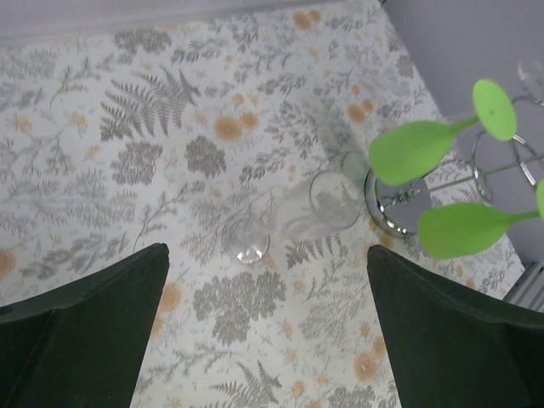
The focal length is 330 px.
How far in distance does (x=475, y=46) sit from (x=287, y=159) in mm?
505

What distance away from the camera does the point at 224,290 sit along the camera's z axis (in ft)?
1.420

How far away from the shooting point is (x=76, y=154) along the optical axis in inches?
15.56

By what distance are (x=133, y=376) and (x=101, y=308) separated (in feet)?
0.122

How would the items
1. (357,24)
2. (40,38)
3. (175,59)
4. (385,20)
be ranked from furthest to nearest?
(385,20)
(357,24)
(175,59)
(40,38)

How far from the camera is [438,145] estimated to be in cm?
42.7

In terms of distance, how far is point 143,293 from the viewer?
0.400 feet

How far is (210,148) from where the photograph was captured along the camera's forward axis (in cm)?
47.4

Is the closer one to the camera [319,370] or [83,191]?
[83,191]

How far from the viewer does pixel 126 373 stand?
108mm

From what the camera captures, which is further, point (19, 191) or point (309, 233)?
point (19, 191)

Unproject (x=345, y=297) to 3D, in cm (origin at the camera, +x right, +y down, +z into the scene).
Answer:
(11.0, 13.8, 51.0)

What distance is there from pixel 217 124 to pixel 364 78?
0.340 meters

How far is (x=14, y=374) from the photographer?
0.062 m

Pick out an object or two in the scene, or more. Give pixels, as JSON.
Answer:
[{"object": "wine glass rack", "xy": [393, 214]}]

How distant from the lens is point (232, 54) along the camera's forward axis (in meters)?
0.531

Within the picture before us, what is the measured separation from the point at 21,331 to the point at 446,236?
50.1 centimetres

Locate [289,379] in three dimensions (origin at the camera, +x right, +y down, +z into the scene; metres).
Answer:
(0.020, 0.229, 0.440)
